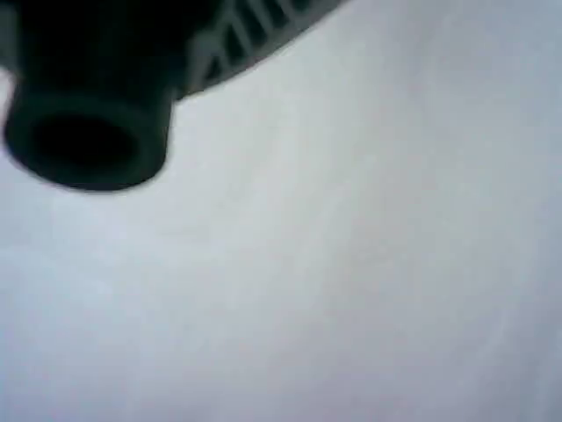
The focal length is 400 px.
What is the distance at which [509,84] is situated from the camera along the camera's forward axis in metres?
0.215

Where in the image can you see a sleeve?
[89,140]

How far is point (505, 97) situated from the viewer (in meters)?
0.216

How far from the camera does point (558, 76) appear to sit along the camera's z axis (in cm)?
21.4
